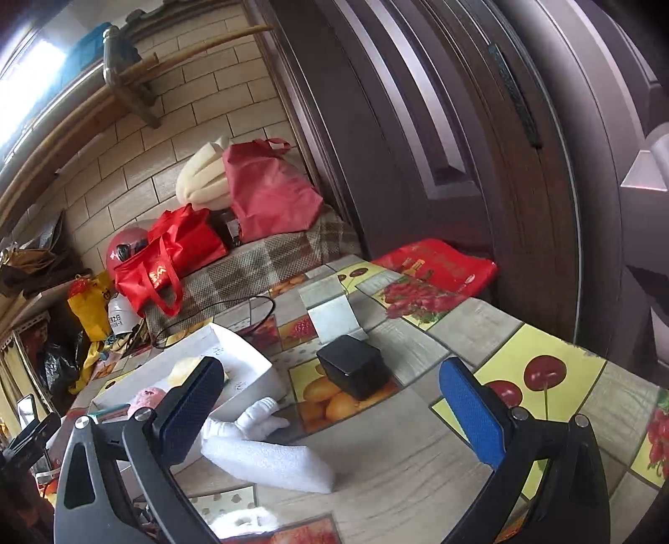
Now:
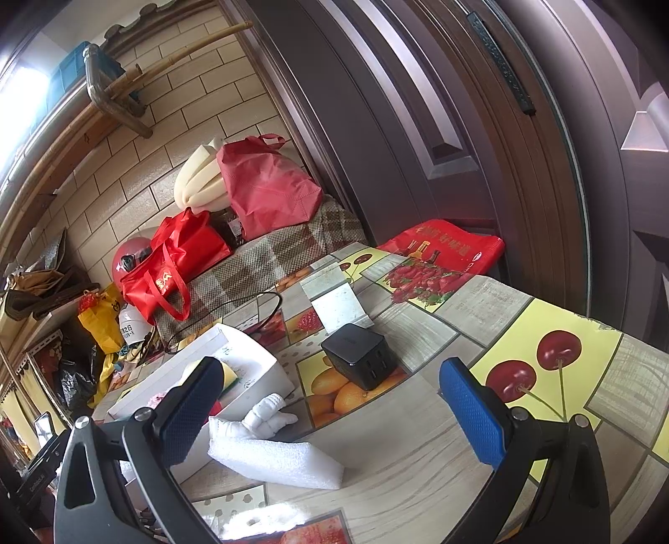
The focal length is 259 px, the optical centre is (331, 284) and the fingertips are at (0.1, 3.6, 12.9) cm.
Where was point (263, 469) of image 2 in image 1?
[257, 470]
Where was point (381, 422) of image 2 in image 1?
[372, 431]
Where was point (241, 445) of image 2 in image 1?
[235, 446]
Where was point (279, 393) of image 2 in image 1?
[273, 398]
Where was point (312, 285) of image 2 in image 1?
[310, 294]
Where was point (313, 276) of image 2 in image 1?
[312, 285]
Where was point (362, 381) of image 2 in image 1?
[355, 390]
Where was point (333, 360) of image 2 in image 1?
[327, 369]
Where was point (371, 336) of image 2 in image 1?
[367, 348]
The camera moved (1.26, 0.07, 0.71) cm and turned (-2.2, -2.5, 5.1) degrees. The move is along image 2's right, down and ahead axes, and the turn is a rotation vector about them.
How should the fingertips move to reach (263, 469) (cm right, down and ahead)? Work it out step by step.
In image 1: (257, 470)
Lens distortion: too large to triangulate
Estimated depth ≈ 12.8 cm
Right of the camera ≈ -4.3 cm
Down from the camera ≈ 11.7 cm
From the fingertips = (right, down, depth) - fingertips = (-4.3, 11.7, 12.8) - (0.1, 3.6, 12.9) = (-4.4, 8.1, -0.1) cm
Is that point where the fingertips would close? no
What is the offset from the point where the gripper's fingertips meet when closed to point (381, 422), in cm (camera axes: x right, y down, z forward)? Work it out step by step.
In image 1: (372, 431)
Lens distortion: too large to triangulate
Estimated depth ≈ 17.8 cm
Right of the camera ≈ 3.9 cm
Down from the camera ≈ 10.7 cm
From the fingertips = (right, down, depth) - fingertips = (3.9, 10.7, 17.8) - (0.1, 3.6, 12.9) = (3.8, 7.1, 4.9) cm
Is that point where the fingertips would close? no
